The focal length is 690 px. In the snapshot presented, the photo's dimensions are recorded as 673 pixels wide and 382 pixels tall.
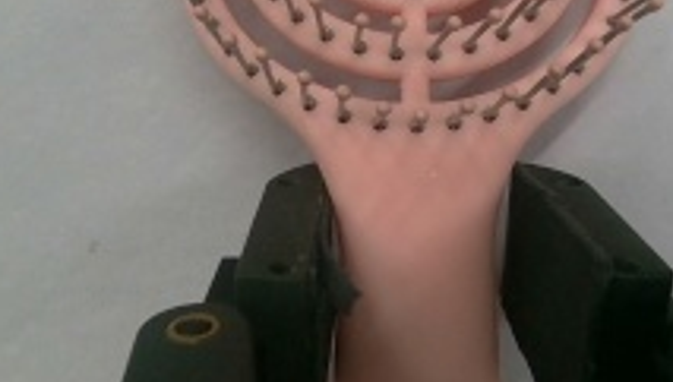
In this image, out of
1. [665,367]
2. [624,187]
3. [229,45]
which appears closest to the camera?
[665,367]

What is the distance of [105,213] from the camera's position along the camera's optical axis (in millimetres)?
116

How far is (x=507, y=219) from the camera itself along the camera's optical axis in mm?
93

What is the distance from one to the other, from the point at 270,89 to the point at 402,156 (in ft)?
0.063

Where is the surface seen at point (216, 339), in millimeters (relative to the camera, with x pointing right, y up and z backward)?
(-12, -15, -68)

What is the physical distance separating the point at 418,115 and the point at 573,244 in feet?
0.080

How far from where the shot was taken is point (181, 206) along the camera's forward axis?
0.379 ft

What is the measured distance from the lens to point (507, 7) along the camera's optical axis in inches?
3.48

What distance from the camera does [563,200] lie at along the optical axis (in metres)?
0.082

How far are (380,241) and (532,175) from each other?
22 mm

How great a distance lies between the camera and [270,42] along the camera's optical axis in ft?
0.298

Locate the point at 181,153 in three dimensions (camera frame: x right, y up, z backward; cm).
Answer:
(-2.6, 0.6, -11.6)

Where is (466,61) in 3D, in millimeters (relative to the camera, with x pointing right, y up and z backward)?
(17, 16, -88)

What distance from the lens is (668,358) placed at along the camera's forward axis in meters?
0.069

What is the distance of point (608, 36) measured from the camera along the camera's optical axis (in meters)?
0.089

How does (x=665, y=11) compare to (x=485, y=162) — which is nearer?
(x=485, y=162)

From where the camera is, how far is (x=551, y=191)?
0.083 m

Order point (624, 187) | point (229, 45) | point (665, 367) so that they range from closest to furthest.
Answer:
point (665, 367) → point (229, 45) → point (624, 187)

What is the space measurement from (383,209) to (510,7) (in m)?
0.031

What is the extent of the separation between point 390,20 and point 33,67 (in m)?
0.065

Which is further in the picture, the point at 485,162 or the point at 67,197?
the point at 67,197

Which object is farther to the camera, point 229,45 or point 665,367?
point 229,45
